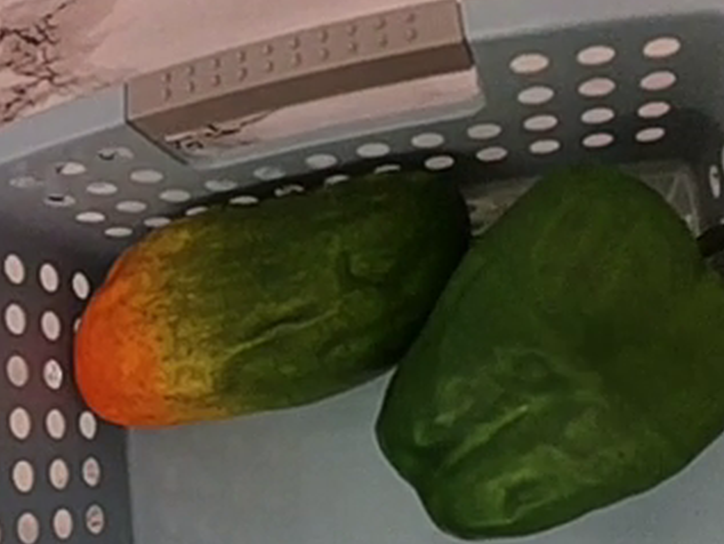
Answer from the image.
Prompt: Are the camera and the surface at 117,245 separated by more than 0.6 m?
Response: Nope.

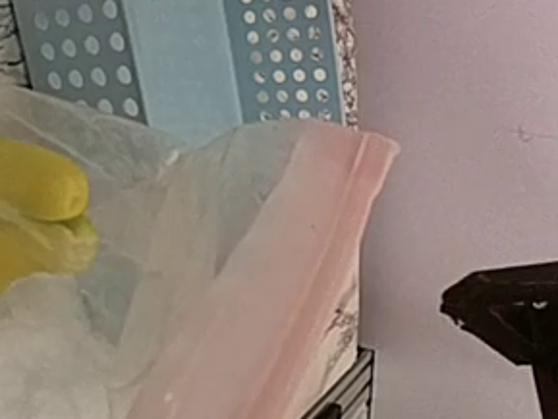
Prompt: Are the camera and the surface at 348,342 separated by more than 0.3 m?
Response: Yep.

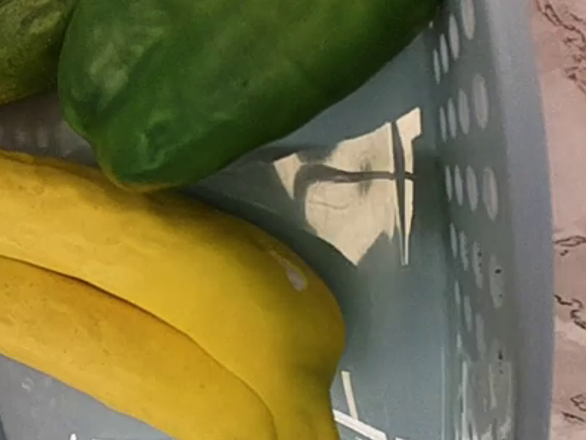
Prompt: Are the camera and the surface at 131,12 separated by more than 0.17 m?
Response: Nope.

